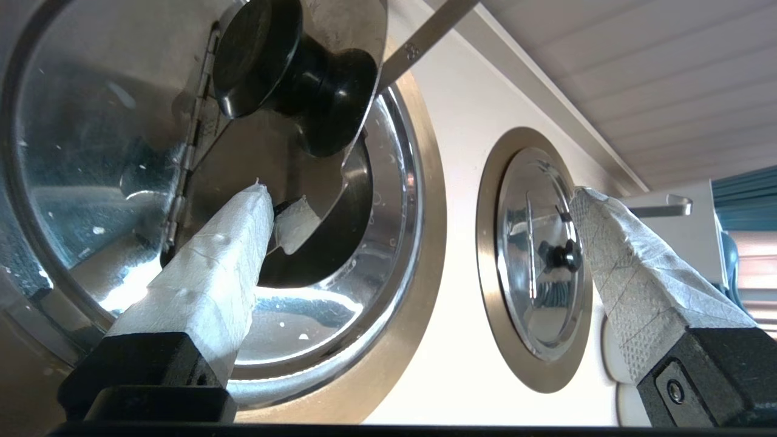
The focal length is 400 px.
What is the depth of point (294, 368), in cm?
20.8
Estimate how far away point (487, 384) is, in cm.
34.1
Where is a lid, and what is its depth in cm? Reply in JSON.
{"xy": [535, 281], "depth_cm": 42.1}
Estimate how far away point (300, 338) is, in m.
0.214
